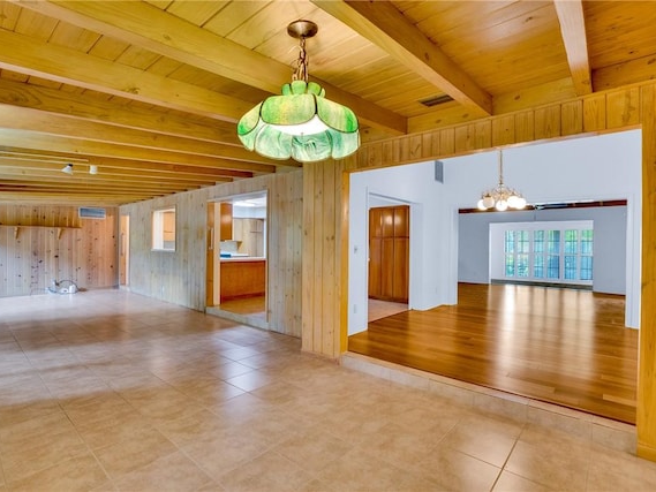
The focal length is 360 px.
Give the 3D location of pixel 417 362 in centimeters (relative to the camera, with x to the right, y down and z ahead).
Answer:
(92, 120, 365)

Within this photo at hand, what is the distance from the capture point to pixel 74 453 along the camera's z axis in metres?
2.25

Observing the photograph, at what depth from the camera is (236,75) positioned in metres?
2.20

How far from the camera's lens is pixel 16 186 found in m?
6.22

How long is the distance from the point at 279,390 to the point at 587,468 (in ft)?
7.48

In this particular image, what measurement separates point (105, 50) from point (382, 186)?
3805mm

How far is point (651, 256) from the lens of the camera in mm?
2269

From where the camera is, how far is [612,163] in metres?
5.66

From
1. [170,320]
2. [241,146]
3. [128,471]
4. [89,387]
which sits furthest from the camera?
[170,320]

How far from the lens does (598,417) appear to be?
252 cm

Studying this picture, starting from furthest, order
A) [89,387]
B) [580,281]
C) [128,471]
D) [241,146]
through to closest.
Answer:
1. [580,281]
2. [241,146]
3. [89,387]
4. [128,471]

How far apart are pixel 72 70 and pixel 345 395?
3.12 m

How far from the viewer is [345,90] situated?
2839mm

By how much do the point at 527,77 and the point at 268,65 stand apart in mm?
1830

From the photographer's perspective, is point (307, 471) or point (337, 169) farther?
point (337, 169)

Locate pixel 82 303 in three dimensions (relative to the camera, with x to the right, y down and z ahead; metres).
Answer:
(-5.36, 1.26, 7.75)

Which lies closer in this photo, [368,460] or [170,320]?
[368,460]

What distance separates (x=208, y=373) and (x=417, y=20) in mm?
3499

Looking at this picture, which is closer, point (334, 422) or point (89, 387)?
point (334, 422)

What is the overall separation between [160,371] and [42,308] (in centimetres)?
536

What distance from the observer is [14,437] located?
2.43 m

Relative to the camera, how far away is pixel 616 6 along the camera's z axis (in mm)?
1751

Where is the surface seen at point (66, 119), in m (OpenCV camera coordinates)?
(-2.43, -1.18, 3.29)
